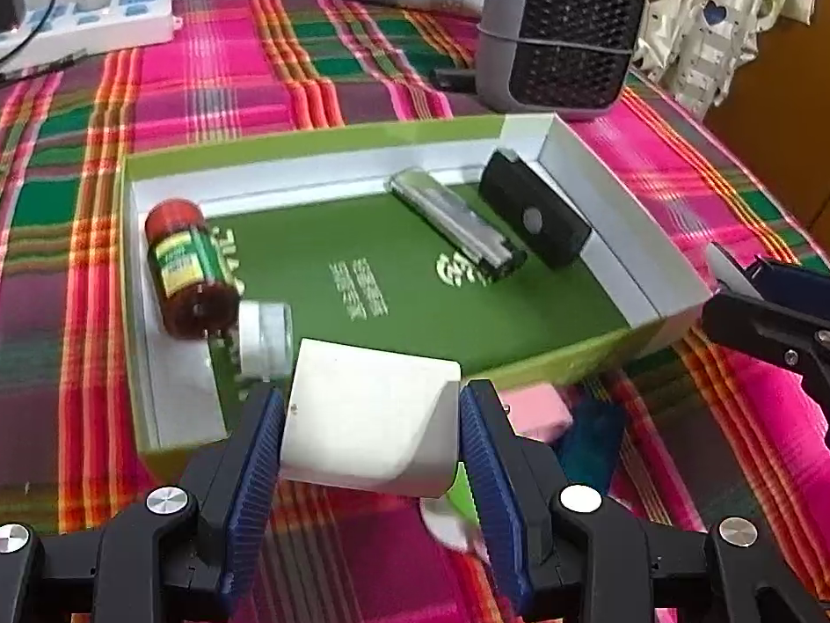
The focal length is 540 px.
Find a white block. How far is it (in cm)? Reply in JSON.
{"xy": [368, 417], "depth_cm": 11.7}
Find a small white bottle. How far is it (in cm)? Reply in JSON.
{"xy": [266, 332], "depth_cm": 18.4}
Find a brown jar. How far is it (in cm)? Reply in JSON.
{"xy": [185, 271], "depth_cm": 18.9}
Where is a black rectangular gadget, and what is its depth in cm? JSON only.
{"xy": [535, 206], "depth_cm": 25.6}
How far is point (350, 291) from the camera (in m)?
0.233
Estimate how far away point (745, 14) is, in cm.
73.3
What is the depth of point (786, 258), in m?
0.294
